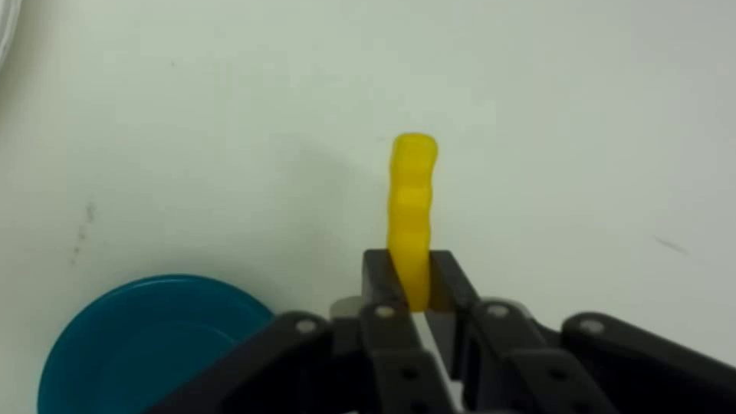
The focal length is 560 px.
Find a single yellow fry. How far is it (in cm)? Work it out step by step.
Pixel: (411, 201)
Edge pixels: (387, 221), (429, 223)
Size in pixels = sqrt((429 - 387)^2 + (223 - 221)^2) = 42 px
True size ≈ 1.2 cm
Distance = focal length * true size / size in pixels = 560 * 1.2 / 42 = 16.0 cm
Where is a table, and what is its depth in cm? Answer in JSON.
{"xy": [576, 56], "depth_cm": 21.6}
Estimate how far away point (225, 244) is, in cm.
21.6
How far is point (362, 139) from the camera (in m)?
0.214
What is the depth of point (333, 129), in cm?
21.3
